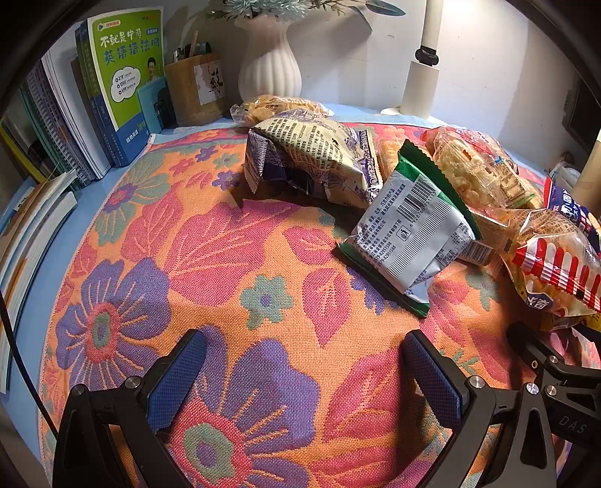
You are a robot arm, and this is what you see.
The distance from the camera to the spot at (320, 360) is 0.103 metres.
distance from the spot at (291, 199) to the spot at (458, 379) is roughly 0.152 metres
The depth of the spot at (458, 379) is 0.065 metres.
